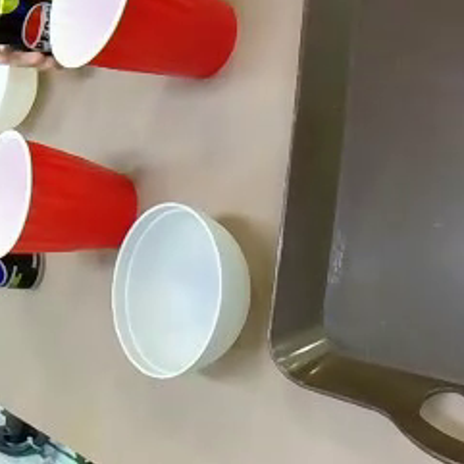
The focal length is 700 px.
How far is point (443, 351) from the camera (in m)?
0.331
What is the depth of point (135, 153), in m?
0.562
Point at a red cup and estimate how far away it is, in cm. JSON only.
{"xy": [129, 10], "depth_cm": 39.9}
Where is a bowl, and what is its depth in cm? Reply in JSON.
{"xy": [181, 287], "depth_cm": 49.3}
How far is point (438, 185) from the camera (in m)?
0.335
